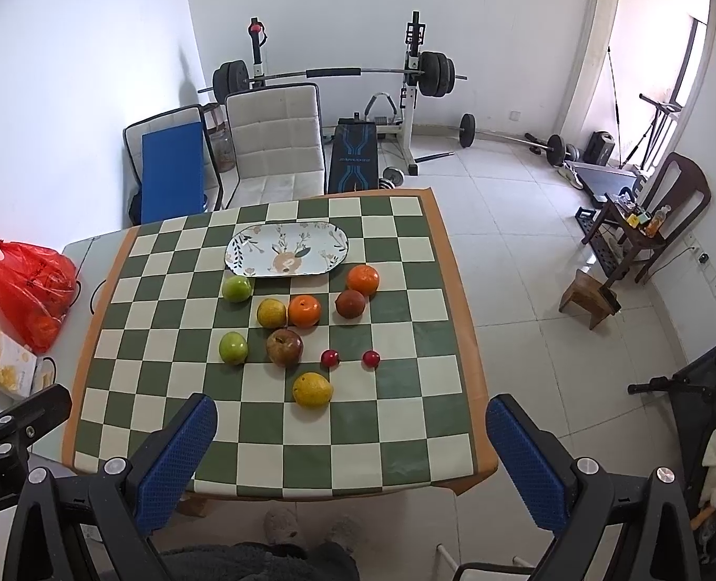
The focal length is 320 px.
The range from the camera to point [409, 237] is 0.758m.
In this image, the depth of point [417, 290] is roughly 0.669m.
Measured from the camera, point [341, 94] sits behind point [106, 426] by 1.648m.
